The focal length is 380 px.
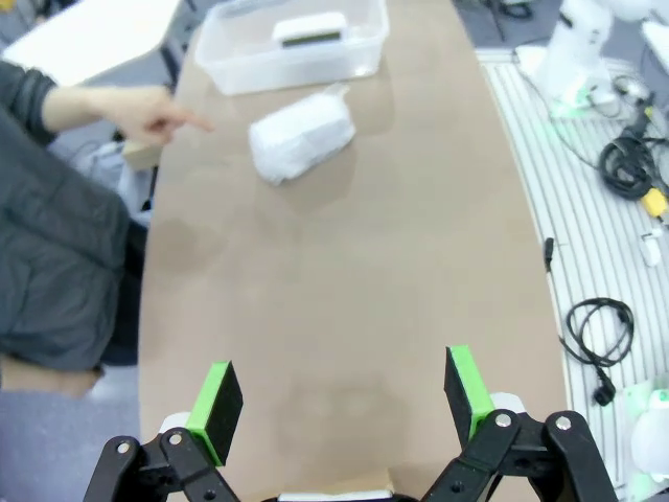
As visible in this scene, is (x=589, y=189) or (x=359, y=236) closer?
(x=359, y=236)

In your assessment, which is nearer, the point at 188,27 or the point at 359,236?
the point at 359,236

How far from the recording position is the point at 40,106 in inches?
17.39

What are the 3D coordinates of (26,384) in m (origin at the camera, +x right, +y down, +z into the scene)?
(-0.576, 0.236, 0.503)

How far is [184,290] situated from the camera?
1.730 feet

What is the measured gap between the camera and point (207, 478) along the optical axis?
0.265 feet

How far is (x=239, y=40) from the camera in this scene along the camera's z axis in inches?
26.76

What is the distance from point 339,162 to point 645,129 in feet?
2.475

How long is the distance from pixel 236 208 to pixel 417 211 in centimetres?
27.0

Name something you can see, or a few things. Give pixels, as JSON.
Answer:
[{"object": "clear tub", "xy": [262, 68]}, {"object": "dark screen", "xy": [313, 40]}]

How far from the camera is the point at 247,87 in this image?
0.620 metres

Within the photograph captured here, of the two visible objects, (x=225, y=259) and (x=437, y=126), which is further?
(x=437, y=126)

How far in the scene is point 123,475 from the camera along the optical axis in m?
0.079

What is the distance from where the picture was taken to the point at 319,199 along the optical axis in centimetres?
55.4

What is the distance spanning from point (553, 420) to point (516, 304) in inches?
16.89

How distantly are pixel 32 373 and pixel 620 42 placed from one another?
310.5 centimetres

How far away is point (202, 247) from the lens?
548 mm

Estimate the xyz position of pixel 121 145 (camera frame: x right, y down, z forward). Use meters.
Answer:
(-1.091, -0.560, 1.651)
